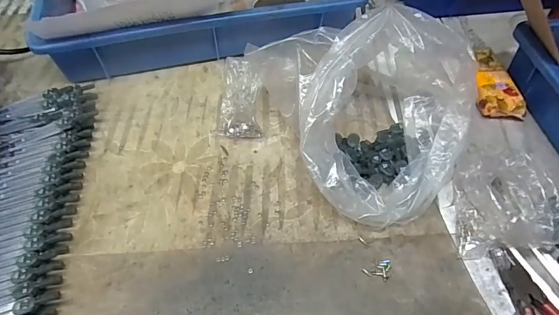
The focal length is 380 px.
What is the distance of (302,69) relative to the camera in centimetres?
41.6

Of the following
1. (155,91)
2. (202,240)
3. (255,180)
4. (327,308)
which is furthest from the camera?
(155,91)

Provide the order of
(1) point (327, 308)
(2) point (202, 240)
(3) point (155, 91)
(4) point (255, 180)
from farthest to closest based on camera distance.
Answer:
1. (3) point (155, 91)
2. (4) point (255, 180)
3. (2) point (202, 240)
4. (1) point (327, 308)

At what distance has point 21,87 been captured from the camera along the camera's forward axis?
1.635 ft

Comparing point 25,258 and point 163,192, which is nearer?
point 25,258

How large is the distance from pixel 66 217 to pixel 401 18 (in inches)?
15.78

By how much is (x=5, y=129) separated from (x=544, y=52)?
0.637 m

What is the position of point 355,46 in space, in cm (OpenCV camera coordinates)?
(7.8, -11.3, 38.4)

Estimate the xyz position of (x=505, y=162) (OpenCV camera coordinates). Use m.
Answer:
(0.222, 0.005, 0.372)

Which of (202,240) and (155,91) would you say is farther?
(155,91)

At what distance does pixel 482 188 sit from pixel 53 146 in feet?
1.478

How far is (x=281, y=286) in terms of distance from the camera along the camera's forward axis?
0.361 meters

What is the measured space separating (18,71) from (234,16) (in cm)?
30.7

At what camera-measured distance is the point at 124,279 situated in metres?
0.366

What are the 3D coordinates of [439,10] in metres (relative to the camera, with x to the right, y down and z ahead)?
(0.243, -0.223, 0.571)

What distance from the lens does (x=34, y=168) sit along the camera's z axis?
1.362 feet

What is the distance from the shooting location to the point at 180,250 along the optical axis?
0.381m

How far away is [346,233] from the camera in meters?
0.393

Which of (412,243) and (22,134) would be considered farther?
(22,134)

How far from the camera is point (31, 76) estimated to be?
1.682 feet

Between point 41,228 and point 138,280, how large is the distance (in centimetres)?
10.9

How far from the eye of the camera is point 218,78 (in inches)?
20.34

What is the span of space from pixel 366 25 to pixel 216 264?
11.12 inches
